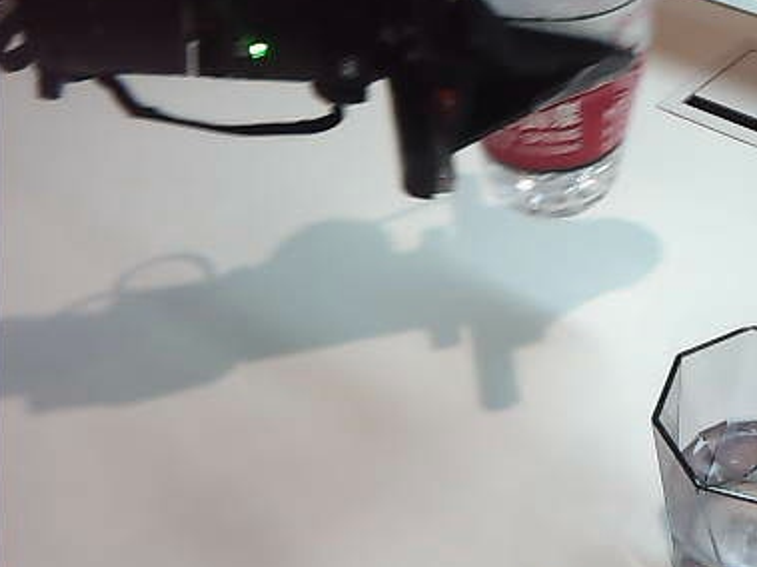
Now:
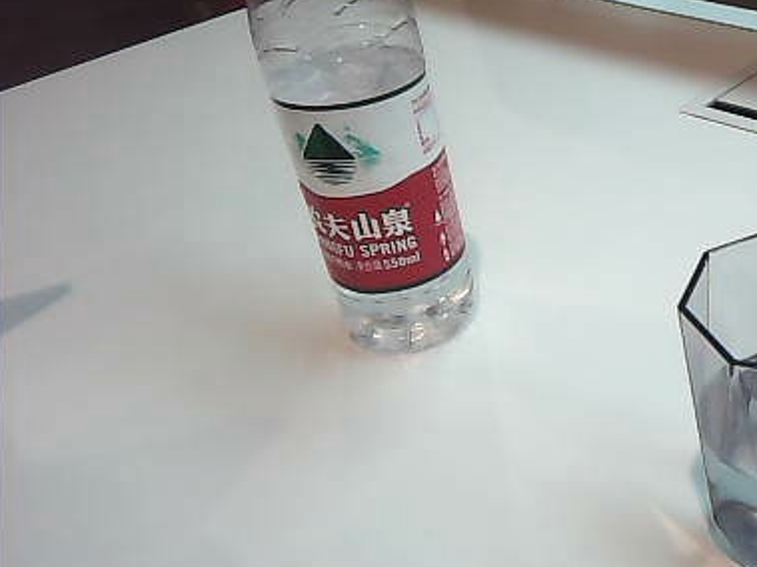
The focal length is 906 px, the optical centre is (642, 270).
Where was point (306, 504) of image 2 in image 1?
[316, 543]
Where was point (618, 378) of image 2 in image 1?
[596, 416]
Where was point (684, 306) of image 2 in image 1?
[657, 418]
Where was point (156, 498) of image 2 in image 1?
[179, 534]
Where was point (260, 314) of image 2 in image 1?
[260, 336]
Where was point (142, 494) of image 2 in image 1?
[166, 530]
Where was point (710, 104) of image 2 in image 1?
[686, 100]
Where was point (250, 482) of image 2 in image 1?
[264, 519]
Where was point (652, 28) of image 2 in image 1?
hidden
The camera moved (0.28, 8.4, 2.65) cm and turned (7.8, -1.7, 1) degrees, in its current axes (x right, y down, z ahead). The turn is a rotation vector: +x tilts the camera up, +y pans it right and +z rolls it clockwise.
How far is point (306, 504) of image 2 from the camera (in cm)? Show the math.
Match in image 1: (316, 543)
Lens distortion: small
Corrected for the turn = (316, 543) rotated by (-7.8, 1.7, -1) degrees = (336, 686)
Disparity in y = 686 - 504 = 182 px
Pixels from centre = 686 - 270 = 416 px
Depth = (focal length * move down - pixels from centre * move ahead) / disparity = (906 * 8.4 - 416 * 2.65) / 182 = (7610.4 - 1102.4) / 182 = 6508 / 182 = 35.8 cm
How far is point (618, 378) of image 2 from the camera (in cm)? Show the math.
Match in image 1: (596, 416)
Lens distortion: small
Corrected for the turn = (596, 416) rotated by (-7.8, 1.7, -1) degrees = (626, 547)
Disparity in y = 547 - 378 = 169 px
Pixels from centre = 547 - 270 = 277 px
Depth = (focal length * move down - pixels from centre * move ahead) / disparity = (906 * 8.4 - 277 * 2.65) / 169 = (7610.4 - 734.05) / 169 = 6876.35 / 169 = 40.7 cm
